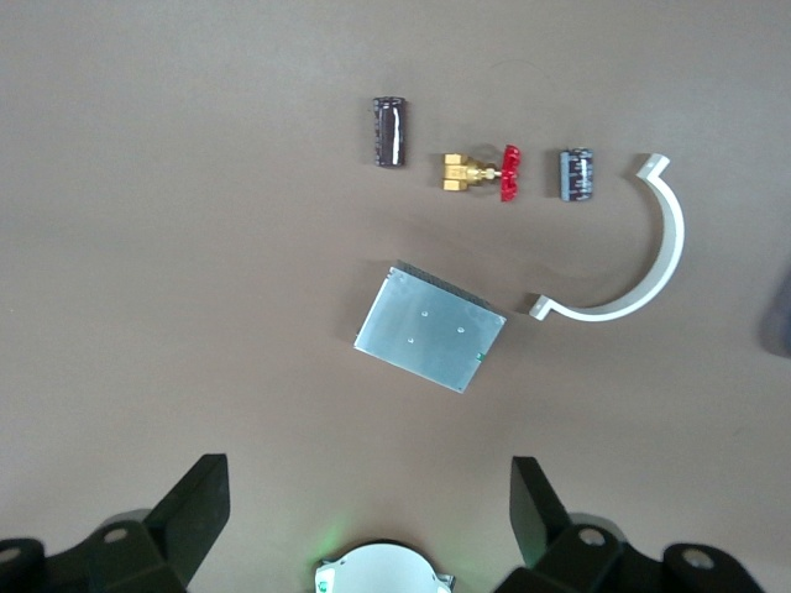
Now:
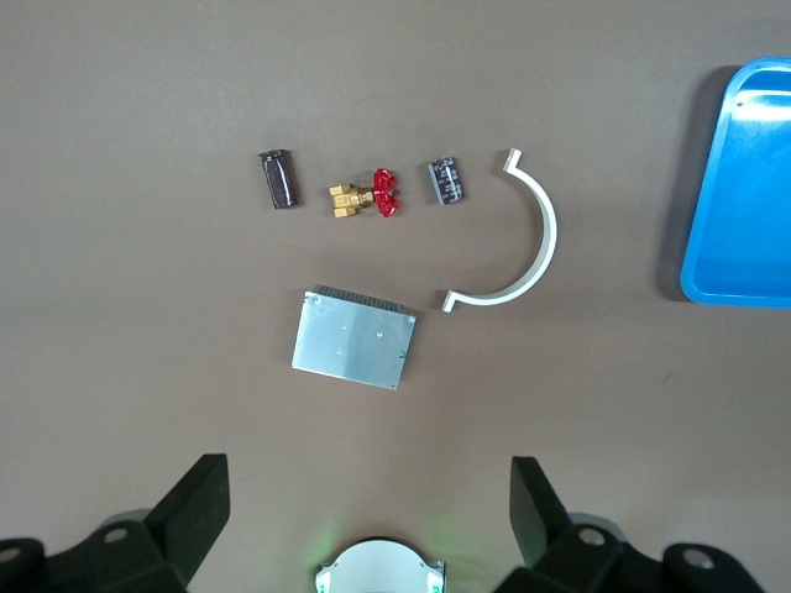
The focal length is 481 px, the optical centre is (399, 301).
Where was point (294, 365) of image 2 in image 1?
[357, 345]
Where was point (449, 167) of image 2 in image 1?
[586, 160]
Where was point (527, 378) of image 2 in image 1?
[595, 405]
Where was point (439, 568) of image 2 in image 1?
[447, 582]
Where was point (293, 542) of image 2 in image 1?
[299, 531]
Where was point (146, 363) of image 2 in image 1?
[182, 310]
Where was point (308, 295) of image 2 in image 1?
[393, 271]
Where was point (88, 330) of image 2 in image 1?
[123, 259]
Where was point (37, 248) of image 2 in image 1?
[83, 153]
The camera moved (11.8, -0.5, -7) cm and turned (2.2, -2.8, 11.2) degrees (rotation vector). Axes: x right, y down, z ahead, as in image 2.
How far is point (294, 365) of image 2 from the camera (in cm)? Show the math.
Same point in image 1: (357, 345)
Lens distortion: small
Corrected for the turn = (357, 345) rotated by (-2.2, 2.8, -11.2) degrees = (391, 369)
Shift in x = 391 - 294 = 97 px
Pixels from centre = 391 - 399 = -8 px
Depth = (focal length × move right - pixels from centre × move ahead) / shift = (481 × 11.8 - (-8) × (-7)) / 97 = (5675.8 - 56) / 97 = 5619.8 / 97 = 57.9 cm
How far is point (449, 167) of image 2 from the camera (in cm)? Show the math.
Same point in image 1: (586, 160)
Lens distortion: small
Corrected for the turn = (586, 160) rotated by (-2.2, 2.8, -11.2) degrees = (581, 141)
Shift in x = 581 - 449 = 132 px
Pixels from centre = 581 - 399 = 182 px
Depth = (focal length × move right - pixels from centre × move ahead) / shift = (481 × 11.8 - 182 × (-7)) / 132 = (5675.8 - (-1274)) / 132 = 6949.8 / 132 = 52.6 cm
